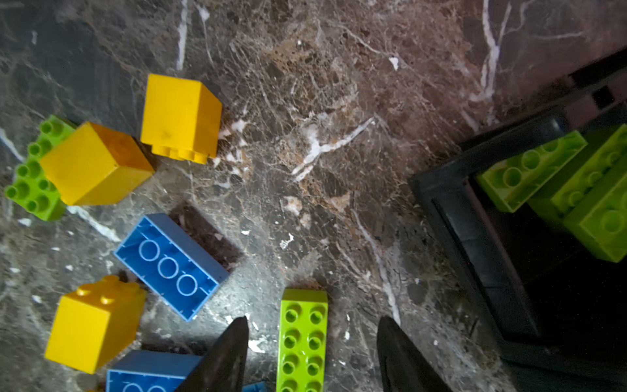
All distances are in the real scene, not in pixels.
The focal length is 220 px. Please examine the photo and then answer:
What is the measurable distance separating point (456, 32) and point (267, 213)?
0.184 meters

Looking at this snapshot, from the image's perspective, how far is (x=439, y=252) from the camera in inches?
6.39

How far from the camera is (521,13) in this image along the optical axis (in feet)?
0.516

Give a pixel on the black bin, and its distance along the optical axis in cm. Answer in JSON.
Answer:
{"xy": [441, 200], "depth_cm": 12.5}

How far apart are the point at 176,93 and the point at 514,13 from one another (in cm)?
23.7

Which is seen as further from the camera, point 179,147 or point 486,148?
point 179,147

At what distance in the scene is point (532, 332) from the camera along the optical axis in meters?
0.121

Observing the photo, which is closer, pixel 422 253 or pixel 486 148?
pixel 486 148

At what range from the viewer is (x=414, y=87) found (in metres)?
0.159

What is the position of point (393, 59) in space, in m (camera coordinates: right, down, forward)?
(0.059, -0.098, 0.159)

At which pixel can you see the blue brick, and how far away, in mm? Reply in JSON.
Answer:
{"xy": [171, 266], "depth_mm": 146}

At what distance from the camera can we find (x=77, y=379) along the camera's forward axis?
0.545ft

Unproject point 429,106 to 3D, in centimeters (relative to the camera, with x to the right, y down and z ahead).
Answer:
(8.6, -6.6, 16.0)

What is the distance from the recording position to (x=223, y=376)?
0.068m

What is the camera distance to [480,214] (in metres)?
0.117

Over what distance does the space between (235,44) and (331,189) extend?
0.396ft

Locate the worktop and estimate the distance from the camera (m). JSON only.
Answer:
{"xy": [305, 101], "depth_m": 0.160}

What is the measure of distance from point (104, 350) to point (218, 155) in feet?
0.445

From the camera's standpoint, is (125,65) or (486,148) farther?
(125,65)

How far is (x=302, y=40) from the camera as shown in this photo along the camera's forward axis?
15.9 centimetres
